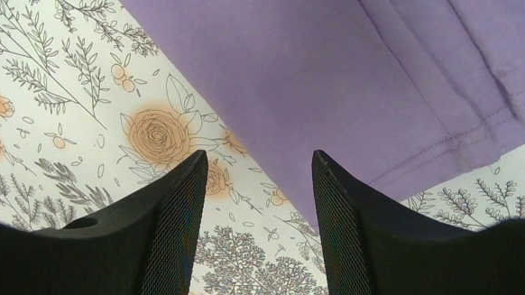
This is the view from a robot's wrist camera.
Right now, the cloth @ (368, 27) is 90 millimetres from the gripper tips.
